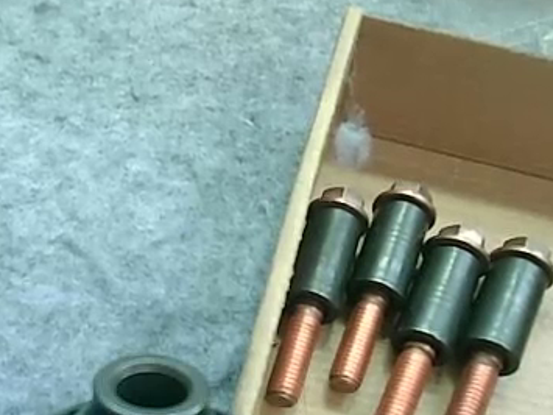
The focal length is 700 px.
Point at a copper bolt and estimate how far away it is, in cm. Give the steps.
Position in the image: (302, 328)
Endpoints: (278, 406), (309, 305)
Span in the image = sqrt((309 - 278)**2 + (406 - 305)**2) = 106 px
Actual span ~ 3.2 cm
Depth = focal length * actual span / span in the image = 700 * 3.2 / 106 = 21.1 cm
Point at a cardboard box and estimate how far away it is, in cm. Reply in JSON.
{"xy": [542, 148], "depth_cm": 24.7}
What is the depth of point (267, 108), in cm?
27.1
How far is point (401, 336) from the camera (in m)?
0.21
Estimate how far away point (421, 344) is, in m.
0.20
